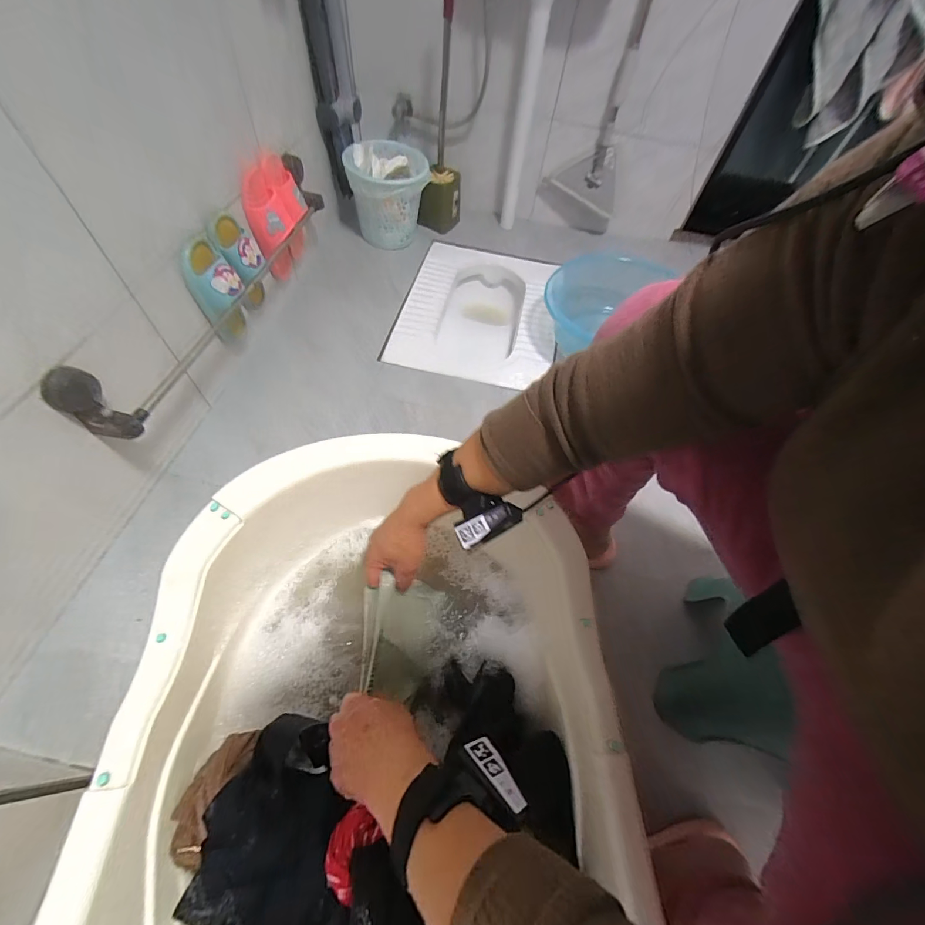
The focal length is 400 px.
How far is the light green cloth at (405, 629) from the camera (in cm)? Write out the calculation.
Opposite edges: (417, 581), (405, 702)
Physical span ≈ 15.9 cm
Apparent span = √((417 - 405)² + (702 - 581)²) = 122 px
Distance = focal length × physical span / apparent span = 400 × 15.9 / 122 = 52.1 cm
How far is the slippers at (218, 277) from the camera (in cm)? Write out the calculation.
Opposite edges: (186, 244), (244, 329)
Physical span ≈ 20.8 cm
Apparent span = √((244 - 186)² + (329 - 244)²) = 103 px
Distance = focal length × physical span / apparent span = 400 × 20.8 / 103 = 80.8 cm
